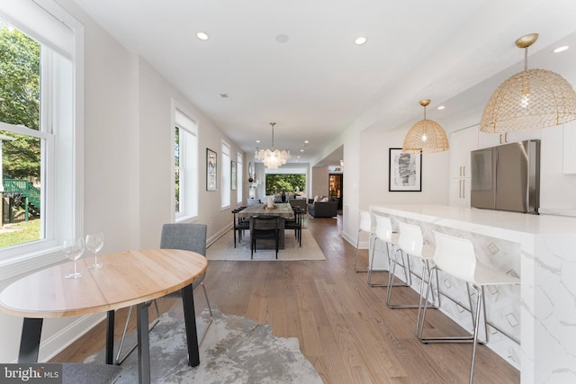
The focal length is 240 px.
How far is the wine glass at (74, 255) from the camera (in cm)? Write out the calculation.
Edges: (73, 239), (76, 278)
True size: about 20.2 cm
Size in pixels = sqrt((76 - 73)^2 + (278 - 239)^2) = 39 px
Distance from the camera = focal length * true size / size in pixels = 240 * 20.2 / 39 = 124.3 cm
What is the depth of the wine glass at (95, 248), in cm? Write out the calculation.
Edges: (95, 233), (95, 268)
True size: about 20.0 cm
Size in pixels = 268 - 233 = 35 px
Distance from the camera = focal length * true size / size in pixels = 240 * 20.0 / 35 = 137.1 cm
